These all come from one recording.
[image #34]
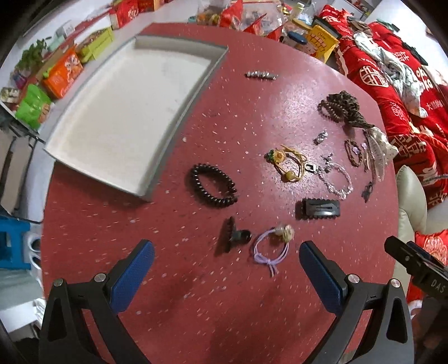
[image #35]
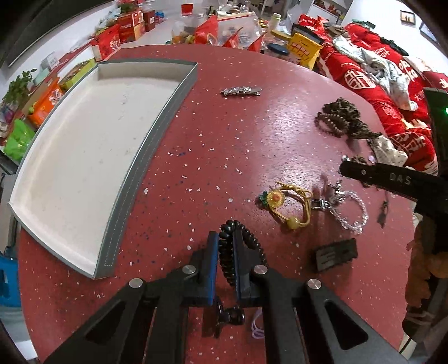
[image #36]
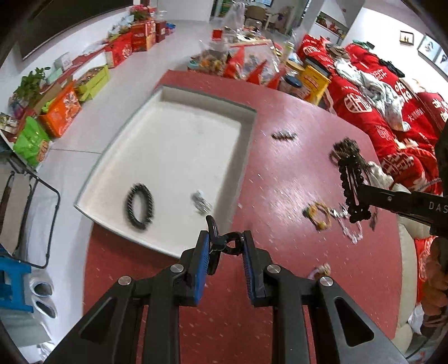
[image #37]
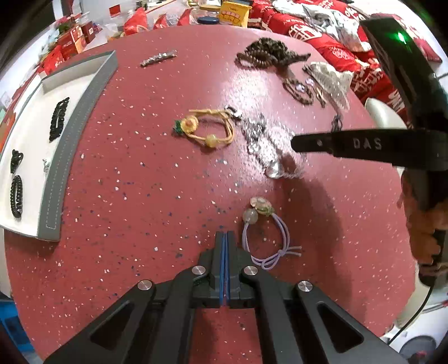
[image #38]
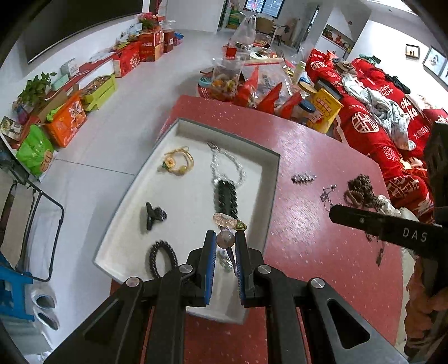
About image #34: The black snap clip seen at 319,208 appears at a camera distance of 23 cm.
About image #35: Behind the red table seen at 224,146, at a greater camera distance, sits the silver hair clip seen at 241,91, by 4 cm.
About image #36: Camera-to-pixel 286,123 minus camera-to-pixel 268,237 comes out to 13 cm.
